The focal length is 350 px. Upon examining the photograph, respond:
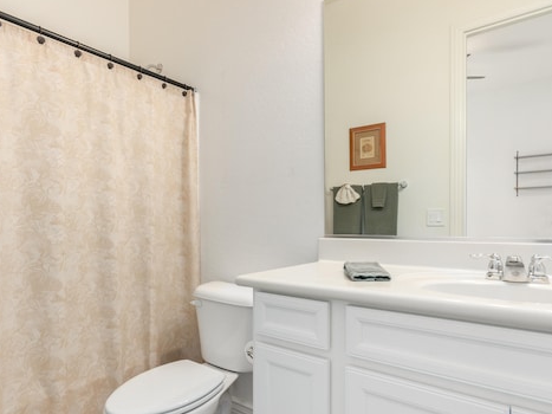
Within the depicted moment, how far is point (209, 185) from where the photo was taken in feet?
6.19

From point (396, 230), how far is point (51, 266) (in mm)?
1369

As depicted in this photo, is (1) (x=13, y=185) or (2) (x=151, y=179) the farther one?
(2) (x=151, y=179)

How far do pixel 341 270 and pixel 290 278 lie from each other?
27 centimetres

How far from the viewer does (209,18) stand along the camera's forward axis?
74.3 inches

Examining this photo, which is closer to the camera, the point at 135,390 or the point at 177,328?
the point at 135,390

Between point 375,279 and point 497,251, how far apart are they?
0.45 metres

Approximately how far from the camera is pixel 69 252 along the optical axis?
140 cm

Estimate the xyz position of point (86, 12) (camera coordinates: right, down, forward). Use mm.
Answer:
(-1109, -1136, 2045)

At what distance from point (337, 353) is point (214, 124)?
4.49 feet

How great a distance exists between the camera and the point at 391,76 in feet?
4.52

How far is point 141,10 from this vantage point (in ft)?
7.27

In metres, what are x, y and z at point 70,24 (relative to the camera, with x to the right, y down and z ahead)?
(-1.16, -1.03, 1.96)

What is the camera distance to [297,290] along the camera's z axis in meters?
0.95

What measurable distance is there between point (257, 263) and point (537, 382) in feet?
3.90

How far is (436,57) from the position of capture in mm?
1295

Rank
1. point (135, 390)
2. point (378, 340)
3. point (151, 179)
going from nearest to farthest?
point (378, 340), point (135, 390), point (151, 179)

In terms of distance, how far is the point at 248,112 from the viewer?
1.73 m

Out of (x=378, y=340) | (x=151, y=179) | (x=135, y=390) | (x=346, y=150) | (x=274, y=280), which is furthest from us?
(x=151, y=179)

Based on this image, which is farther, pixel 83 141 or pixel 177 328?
pixel 177 328

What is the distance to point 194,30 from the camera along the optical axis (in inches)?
76.9

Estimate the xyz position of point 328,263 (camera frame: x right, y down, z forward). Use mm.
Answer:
(213, 233, 1421)

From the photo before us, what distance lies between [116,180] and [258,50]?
0.91m
